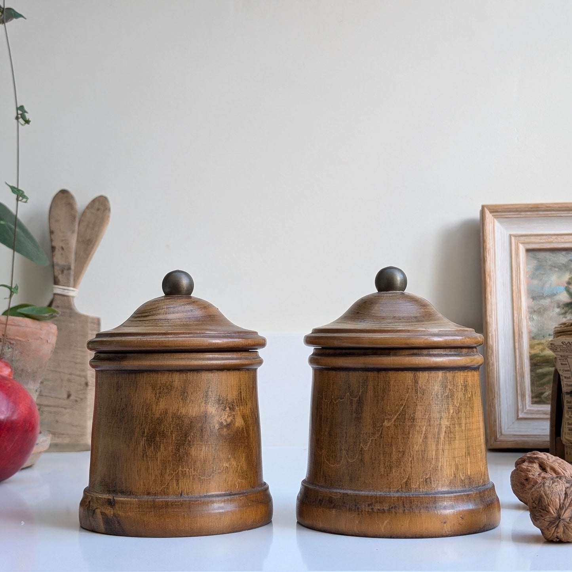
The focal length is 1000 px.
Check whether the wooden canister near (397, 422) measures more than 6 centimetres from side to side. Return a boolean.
true

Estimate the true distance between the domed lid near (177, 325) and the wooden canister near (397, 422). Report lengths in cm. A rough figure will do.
15

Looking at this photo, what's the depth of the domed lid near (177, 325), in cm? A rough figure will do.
62

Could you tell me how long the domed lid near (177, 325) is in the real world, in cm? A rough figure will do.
11

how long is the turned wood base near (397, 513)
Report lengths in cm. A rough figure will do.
12

